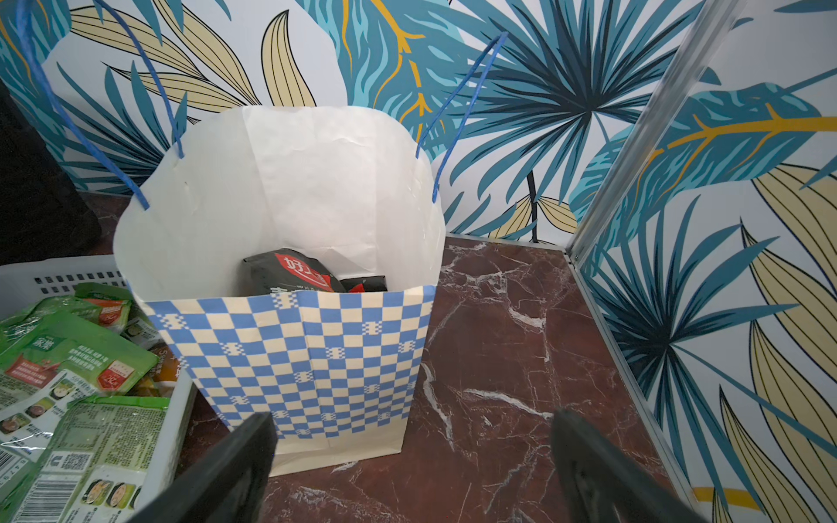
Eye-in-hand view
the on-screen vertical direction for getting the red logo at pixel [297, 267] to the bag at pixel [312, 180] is up
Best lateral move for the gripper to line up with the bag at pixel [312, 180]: left.
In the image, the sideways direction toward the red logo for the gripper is left.
